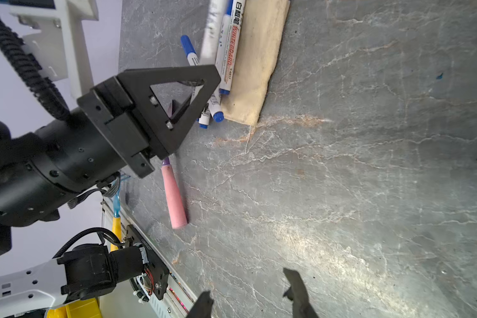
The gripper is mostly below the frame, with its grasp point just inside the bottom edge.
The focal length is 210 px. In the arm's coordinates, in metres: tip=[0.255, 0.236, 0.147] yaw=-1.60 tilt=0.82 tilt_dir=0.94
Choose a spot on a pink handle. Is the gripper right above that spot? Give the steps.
Pink handle: at (172, 191)
Where the gripper would land: (346, 234)
Gap right in the picture: about -0.270 m
Gap up in the picture: about 0.023 m
Picture right, in the arm's axes = (cos(yaw), sin(yaw)) = (cos(-1.60), sin(-1.60)) = (-0.029, -1.000)
Picture up, in the arm's axes = (-sin(yaw), cos(yaw)) = (1.000, -0.029)
Move = gap right * picture right + gap up * picture up = -0.270 * (-0.029, -1.000) + 0.023 * (1.000, -0.029) = (0.031, 0.269) m
Goal = tip + move = (0.255, 0.236) + (0.031, 0.269) = (0.286, 0.505) m
Distance to move = sqrt(0.031^2 + 0.269^2) = 0.271 m
Lined up (within 0.02 m)? 0.271 >= 0.02, so no
